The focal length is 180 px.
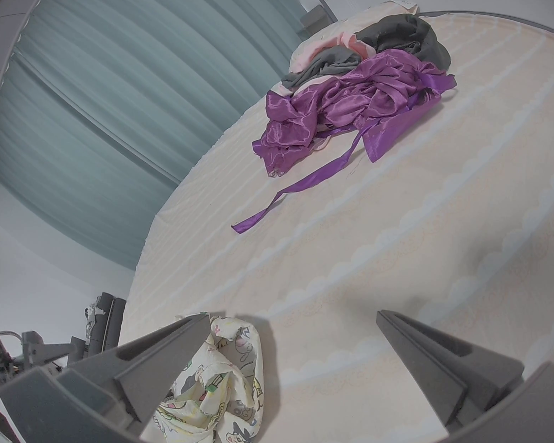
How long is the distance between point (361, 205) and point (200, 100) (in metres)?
1.512

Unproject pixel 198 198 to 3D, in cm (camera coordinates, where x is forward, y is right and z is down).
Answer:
(67.3, -29.8, -8.9)

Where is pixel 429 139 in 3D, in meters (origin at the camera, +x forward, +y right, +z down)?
(0.168, 0.180, -0.100)

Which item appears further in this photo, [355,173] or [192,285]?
[192,285]

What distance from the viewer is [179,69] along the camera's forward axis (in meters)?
1.016

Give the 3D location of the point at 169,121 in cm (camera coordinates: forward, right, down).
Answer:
(123.9, -85.4, -78.8)

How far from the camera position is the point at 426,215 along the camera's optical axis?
139 mm

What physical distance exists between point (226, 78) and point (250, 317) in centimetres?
153.3

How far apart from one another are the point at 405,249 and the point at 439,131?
6.34 inches

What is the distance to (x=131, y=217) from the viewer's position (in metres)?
1.669

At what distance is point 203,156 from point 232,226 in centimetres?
104.7

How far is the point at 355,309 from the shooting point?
14.4 centimetres

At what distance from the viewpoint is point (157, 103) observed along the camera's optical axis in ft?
3.694

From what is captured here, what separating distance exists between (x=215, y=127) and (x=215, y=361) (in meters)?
1.558

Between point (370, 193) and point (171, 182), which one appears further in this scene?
point (171, 182)

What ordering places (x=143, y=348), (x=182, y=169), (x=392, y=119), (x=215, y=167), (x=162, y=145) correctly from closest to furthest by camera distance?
(x=143, y=348) < (x=392, y=119) < (x=215, y=167) < (x=162, y=145) < (x=182, y=169)

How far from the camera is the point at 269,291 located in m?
0.220

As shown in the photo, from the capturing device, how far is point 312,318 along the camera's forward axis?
0.167m

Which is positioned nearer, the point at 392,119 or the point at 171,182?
the point at 392,119

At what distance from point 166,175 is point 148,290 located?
48.67 inches

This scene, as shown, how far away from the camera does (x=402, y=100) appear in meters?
0.188

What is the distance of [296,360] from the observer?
0.153m

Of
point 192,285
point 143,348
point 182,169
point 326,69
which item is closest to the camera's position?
point 143,348
